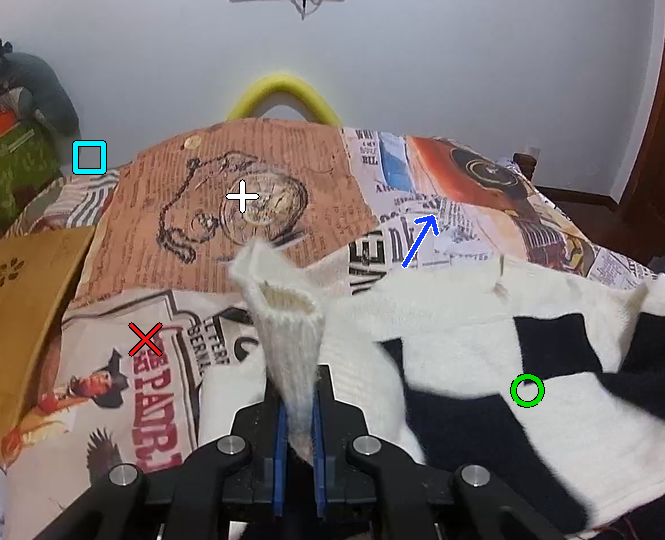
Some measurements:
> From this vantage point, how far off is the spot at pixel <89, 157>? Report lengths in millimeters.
1188
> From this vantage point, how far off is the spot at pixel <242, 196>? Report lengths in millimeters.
497
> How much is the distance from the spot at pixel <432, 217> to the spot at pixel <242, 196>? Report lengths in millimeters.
271
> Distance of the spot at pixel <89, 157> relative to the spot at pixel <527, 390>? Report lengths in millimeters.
1636
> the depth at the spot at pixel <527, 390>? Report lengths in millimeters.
217
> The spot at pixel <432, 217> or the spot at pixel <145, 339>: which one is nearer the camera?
spot at pixel <145, 339>
